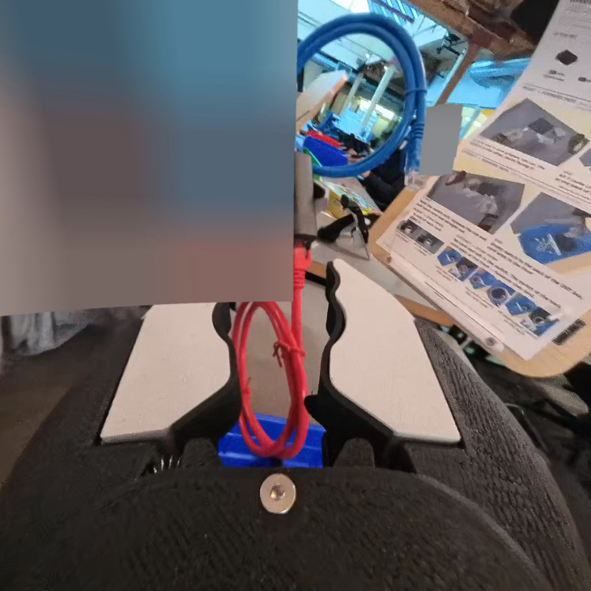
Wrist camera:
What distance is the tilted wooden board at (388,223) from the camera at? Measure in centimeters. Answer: 55.4 centimeters
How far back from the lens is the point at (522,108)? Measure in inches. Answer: 18.6 inches
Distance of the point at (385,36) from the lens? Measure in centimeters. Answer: 17.4 centimeters
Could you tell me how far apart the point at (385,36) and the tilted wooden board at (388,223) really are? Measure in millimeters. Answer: 398 millimeters
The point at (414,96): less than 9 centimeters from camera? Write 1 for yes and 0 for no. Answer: 0
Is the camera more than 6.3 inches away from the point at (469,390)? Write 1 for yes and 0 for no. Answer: 0
